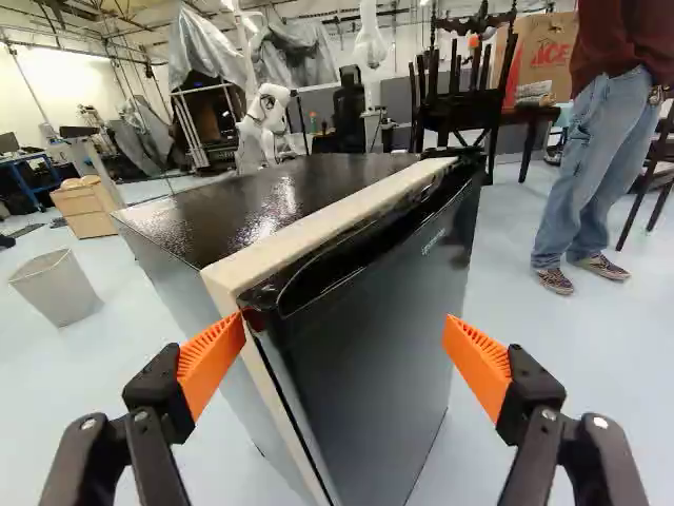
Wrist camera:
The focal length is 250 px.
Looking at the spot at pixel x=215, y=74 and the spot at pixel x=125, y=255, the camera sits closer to the spot at pixel x=125, y=255.
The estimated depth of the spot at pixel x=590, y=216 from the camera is 1.29 meters.
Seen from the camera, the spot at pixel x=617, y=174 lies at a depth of 1.15 meters.
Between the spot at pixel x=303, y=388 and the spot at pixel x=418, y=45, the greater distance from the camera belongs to the spot at pixel x=418, y=45.
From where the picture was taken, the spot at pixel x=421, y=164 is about 0.41 meters away.
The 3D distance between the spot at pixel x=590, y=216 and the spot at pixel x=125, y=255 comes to 3.41 meters.
